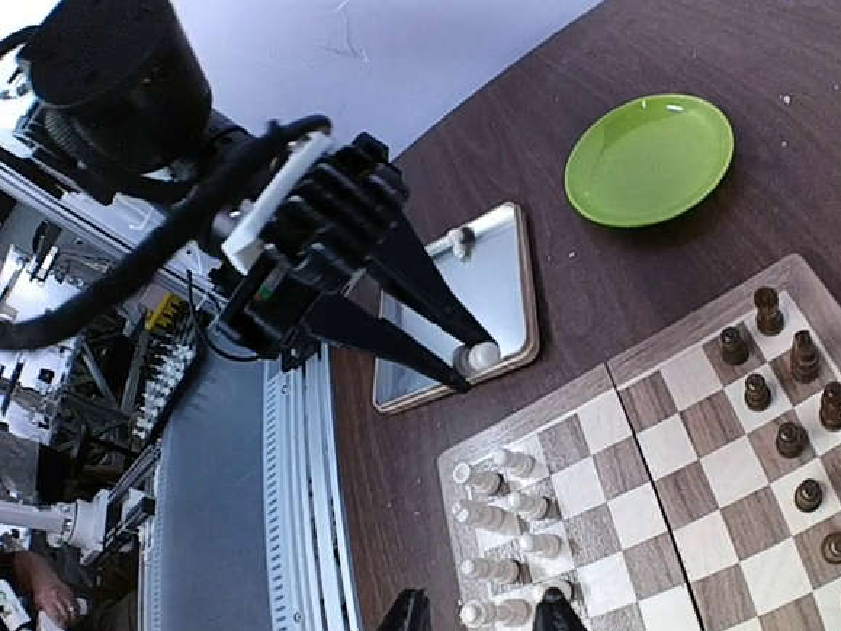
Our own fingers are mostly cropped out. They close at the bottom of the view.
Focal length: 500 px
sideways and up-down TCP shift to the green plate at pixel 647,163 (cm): right: 14.4, up: 7.5
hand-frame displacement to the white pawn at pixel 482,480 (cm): right: 0.5, down: 11.8, forward: 18.8
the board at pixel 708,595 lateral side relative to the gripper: right
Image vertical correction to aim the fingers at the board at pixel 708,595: down
